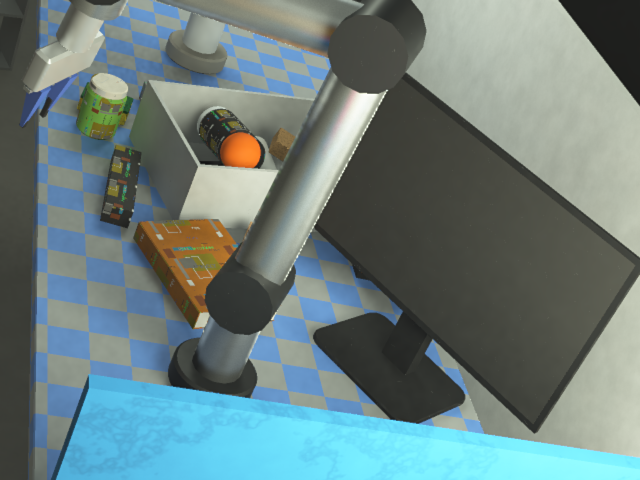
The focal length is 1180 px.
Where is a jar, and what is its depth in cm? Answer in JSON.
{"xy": [102, 106], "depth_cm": 203.2}
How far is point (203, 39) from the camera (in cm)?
241.2
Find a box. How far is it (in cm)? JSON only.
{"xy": [121, 187], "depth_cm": 192.0}
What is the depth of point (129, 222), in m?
1.886
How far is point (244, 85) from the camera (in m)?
2.462
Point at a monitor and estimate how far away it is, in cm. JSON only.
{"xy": [464, 266], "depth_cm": 171.0}
